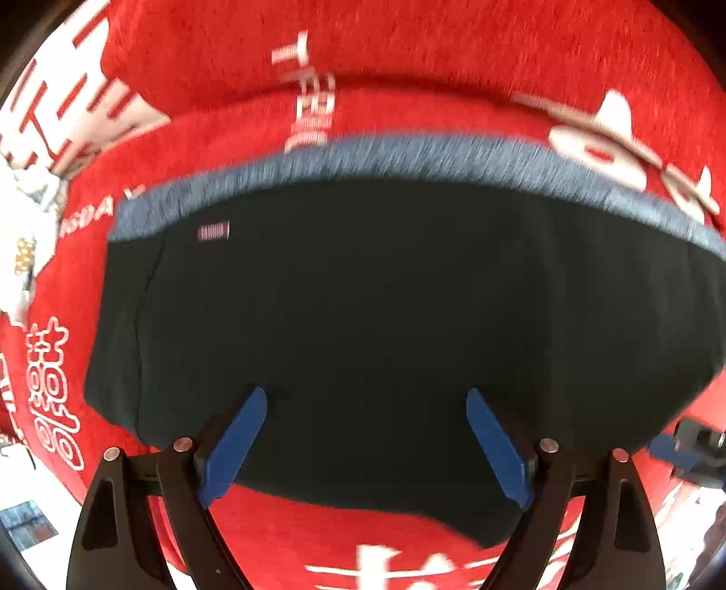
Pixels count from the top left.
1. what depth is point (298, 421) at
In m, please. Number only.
0.125
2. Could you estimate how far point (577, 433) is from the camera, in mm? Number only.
109
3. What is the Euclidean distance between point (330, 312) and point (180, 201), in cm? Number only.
14.5
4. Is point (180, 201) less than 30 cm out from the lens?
yep
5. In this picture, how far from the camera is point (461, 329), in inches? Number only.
4.9
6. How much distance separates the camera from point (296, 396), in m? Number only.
0.127
